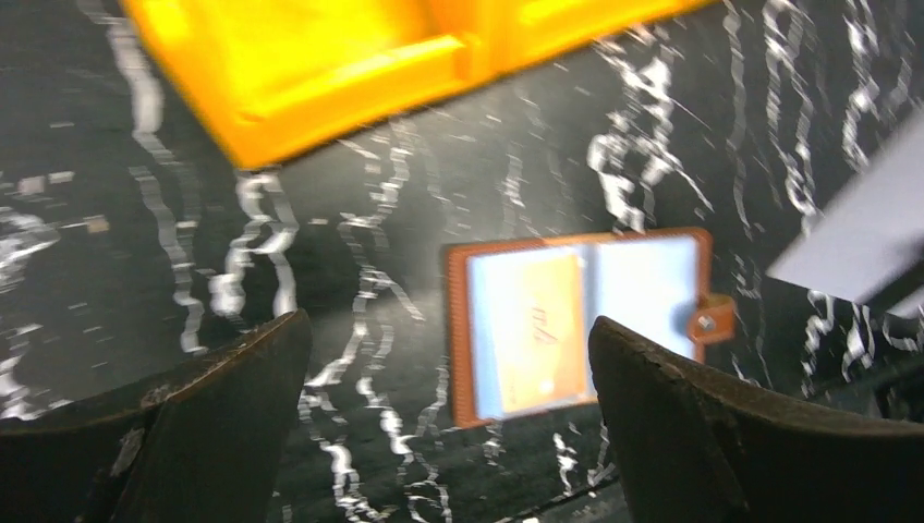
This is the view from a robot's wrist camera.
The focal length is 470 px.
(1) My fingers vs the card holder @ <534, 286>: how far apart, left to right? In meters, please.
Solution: For the card holder @ <534, 286>: 0.047 m to the right.
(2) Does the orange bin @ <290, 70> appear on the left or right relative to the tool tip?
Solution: Confirmed: left.
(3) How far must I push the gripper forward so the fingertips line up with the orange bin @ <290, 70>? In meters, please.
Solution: 0.129 m ahead.
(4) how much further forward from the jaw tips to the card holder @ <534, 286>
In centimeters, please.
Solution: 7.8 cm.
